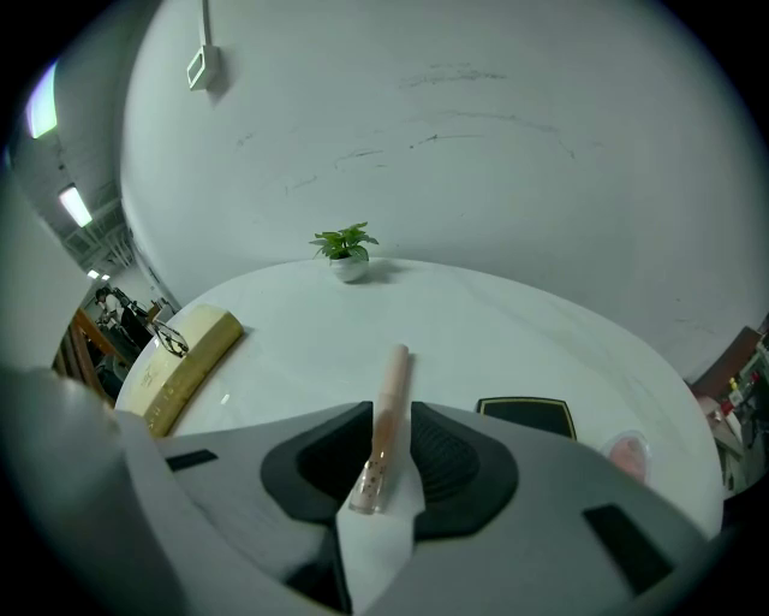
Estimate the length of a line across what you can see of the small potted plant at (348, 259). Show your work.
Physical size ≈ 7.4 cm
Opposite edges: (341, 230), (353, 279)
Apparent size = sqrt((353 - 341)^2 + (279 - 230)^2) = 50 px
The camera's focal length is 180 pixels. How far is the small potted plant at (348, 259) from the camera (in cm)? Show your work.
Depth = focal length * physical size / apparent size = 180 * 7.4 / 50 = 26.6 cm
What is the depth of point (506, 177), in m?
0.19
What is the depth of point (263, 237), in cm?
41.5
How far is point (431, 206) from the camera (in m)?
0.25
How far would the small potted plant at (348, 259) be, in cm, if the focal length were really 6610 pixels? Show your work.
Depth = focal length * physical size / apparent size = 6610 * 7.4 / 50 = 978.3 cm
